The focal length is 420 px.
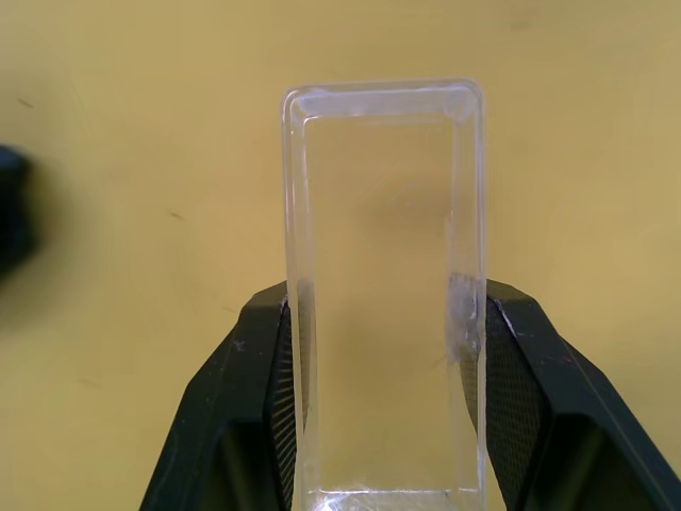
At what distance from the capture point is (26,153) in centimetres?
12.1

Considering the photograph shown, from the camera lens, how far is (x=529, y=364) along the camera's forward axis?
64mm

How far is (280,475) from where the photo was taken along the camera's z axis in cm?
6.7

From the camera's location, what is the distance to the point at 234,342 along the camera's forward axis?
0.071 metres

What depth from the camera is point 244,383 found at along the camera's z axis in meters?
0.064

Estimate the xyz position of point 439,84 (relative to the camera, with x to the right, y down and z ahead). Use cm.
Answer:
(2.3, -3.9, 9.7)

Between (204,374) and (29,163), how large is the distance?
0.100 m

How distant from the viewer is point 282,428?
69 mm

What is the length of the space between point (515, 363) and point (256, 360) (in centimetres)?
4.2

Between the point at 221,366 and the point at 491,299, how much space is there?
50mm

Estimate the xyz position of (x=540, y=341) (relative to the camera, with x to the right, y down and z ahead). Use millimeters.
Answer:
(32, 14, 67)

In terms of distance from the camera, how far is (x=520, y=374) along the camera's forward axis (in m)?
0.066

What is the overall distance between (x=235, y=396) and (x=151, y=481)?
1.5 cm

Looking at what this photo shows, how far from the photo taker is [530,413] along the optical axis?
64 millimetres

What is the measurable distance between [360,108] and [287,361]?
0.050 meters

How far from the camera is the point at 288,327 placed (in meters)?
0.078

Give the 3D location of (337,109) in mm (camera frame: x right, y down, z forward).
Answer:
(-1, -28, 82)

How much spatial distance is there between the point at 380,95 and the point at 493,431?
6.7 centimetres
